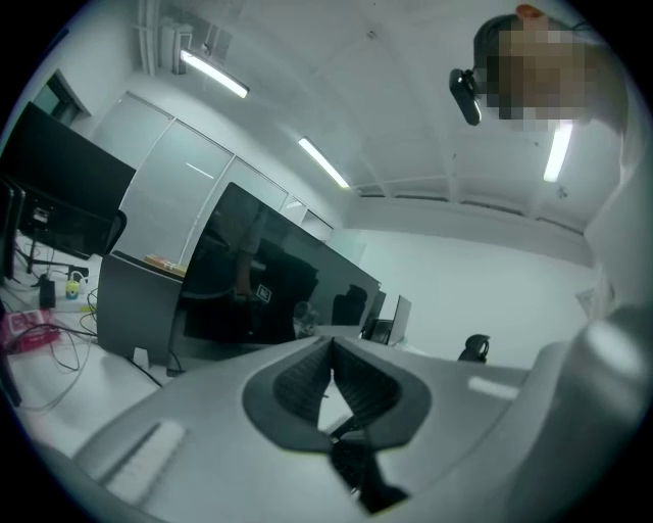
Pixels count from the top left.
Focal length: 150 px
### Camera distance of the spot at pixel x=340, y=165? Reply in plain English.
10.5 feet from the camera.

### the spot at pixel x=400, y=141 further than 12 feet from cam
no

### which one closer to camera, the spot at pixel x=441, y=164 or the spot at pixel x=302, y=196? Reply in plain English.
The spot at pixel x=441, y=164, it seems.

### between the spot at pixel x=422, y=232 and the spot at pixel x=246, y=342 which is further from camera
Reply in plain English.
I'd go with the spot at pixel x=422, y=232.

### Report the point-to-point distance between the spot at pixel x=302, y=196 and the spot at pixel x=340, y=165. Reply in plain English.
About 3.8 feet.

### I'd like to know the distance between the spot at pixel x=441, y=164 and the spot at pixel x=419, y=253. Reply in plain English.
Roughly 5.5 feet.

